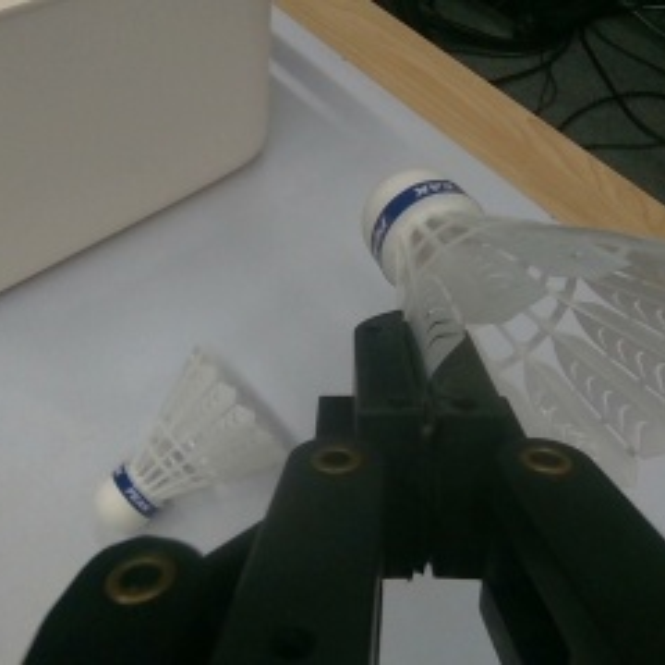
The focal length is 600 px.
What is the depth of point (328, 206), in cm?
37.2
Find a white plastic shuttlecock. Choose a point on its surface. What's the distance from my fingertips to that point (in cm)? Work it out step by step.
Where the fingertips would meet: pixel (392, 366), depth ≈ 11.2 cm
White plastic shuttlecock: pixel (209, 447), depth ≈ 24.3 cm
Forward = object depth - fingertip depth = 24.3 - 11.2 = 13.1 cm
Right of the fingertips ≈ -6.4 cm
Down from the fingertips ≈ 4.0 cm
Straight-line distance = √(forward² + right² + down²) = √(13.1² + (-6.4)² + 4.0²) = 15.1 cm
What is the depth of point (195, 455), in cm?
24.5
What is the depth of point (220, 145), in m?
0.341
